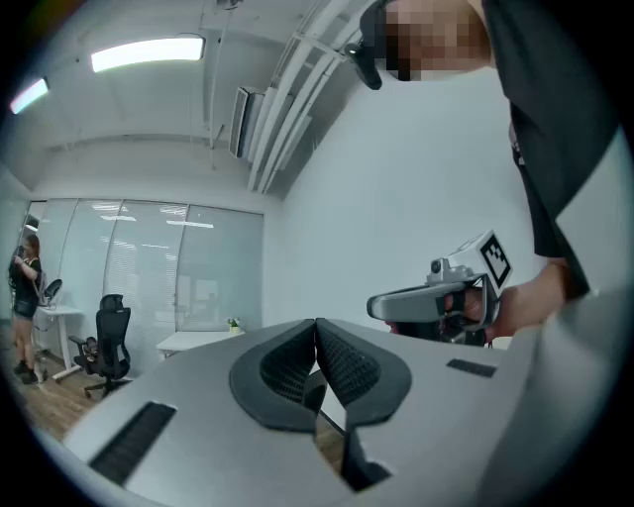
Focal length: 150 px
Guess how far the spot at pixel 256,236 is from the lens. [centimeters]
About 204.7 cm from the camera.

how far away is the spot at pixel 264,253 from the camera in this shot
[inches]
Around 80.8 in.

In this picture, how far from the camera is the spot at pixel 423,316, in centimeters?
Estimated at 12.4 cm.

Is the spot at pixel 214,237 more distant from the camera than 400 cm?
No.

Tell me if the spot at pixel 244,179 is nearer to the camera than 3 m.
Yes.

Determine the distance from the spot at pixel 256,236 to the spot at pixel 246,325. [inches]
Somewhere around 48.3 in.

